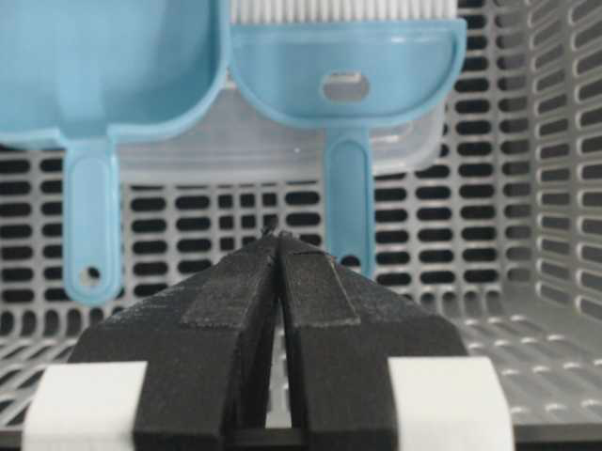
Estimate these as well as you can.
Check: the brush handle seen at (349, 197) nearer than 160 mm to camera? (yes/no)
no
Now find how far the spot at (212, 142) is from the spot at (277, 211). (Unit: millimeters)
around 92 mm
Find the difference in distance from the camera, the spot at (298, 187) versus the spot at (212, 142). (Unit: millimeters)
around 79 mm
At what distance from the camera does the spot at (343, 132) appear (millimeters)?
around 316 mm
